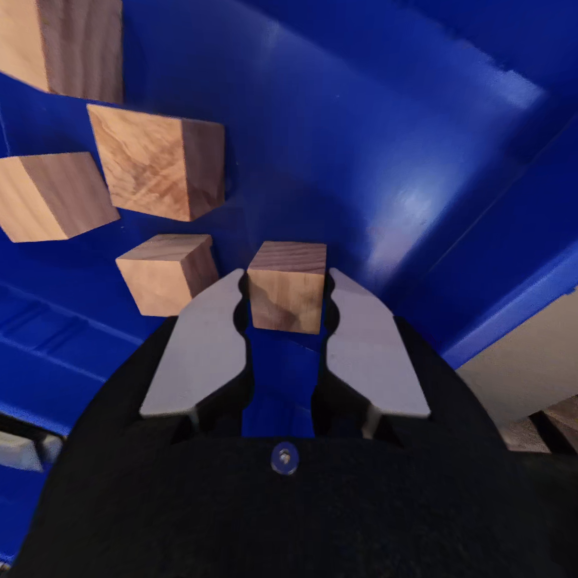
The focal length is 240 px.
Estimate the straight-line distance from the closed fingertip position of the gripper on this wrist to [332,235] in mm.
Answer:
35

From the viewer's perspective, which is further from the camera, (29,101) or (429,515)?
(29,101)

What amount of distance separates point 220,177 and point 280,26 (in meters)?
0.066

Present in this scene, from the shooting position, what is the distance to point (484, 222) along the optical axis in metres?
0.121

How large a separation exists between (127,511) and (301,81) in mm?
151

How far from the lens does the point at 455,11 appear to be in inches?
3.29

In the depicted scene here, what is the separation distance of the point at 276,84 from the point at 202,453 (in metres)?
0.142

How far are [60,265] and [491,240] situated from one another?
252 mm

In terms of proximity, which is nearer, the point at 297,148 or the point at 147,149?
the point at 147,149

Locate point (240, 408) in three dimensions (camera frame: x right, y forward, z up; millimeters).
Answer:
(-15, 77, -38)

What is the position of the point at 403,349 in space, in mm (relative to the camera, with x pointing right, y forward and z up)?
(37, 78, -19)

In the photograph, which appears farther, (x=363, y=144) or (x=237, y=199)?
(x=237, y=199)

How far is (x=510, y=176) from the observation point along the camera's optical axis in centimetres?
11.4

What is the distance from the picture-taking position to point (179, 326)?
8.7cm

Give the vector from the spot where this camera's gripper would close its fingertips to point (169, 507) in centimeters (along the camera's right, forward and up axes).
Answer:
(-2.0, -10.1, -4.8)

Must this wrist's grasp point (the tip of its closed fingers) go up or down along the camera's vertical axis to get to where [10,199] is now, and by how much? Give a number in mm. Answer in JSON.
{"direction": "up", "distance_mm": 35}

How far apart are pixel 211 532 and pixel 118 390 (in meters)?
0.044

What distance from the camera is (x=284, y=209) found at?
5.54 inches

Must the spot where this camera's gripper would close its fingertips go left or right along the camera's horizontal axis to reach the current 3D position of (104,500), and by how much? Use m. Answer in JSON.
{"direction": "left", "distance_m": 0.032}

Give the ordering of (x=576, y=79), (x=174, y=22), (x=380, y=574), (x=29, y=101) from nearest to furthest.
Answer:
(x=380, y=574) → (x=576, y=79) → (x=174, y=22) → (x=29, y=101)

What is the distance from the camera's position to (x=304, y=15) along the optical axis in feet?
0.321

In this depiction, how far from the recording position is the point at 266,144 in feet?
0.409

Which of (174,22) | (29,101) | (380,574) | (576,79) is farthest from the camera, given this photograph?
(29,101)

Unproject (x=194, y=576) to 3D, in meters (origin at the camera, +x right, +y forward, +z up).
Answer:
(-0.014, 0.036, -0.043)

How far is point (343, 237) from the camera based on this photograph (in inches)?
5.65

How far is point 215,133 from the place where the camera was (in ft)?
0.374

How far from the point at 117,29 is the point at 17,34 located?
39mm
